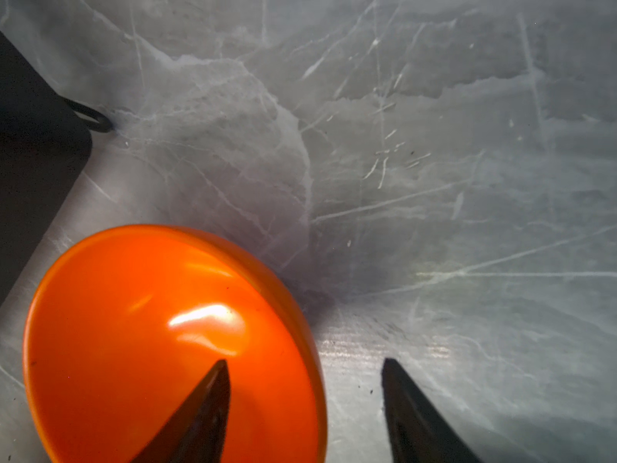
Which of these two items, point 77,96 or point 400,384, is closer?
point 400,384

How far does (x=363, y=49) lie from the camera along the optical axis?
4.37 inches

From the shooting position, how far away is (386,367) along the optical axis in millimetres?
91

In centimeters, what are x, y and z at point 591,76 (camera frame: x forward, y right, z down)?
(9.9, 10.8, -5.5)

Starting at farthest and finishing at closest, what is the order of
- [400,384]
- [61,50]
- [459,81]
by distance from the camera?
1. [61,50]
2. [459,81]
3. [400,384]

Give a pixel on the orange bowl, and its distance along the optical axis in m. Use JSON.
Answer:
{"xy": [145, 340], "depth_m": 0.120}

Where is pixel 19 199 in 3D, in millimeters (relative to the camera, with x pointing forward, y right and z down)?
(105, -119, -12)

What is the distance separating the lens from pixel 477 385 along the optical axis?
0.124m

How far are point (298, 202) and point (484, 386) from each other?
11.8cm

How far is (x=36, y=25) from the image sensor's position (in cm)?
13.7

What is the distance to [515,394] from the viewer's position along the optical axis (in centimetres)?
12.1

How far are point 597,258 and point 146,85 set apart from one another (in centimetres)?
21.8

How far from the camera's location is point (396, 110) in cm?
11.2

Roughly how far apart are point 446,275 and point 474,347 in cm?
3.4

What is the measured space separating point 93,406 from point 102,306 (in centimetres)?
4.0

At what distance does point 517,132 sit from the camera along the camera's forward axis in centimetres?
10.6

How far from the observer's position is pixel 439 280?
0.393 ft

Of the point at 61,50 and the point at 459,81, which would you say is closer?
the point at 459,81
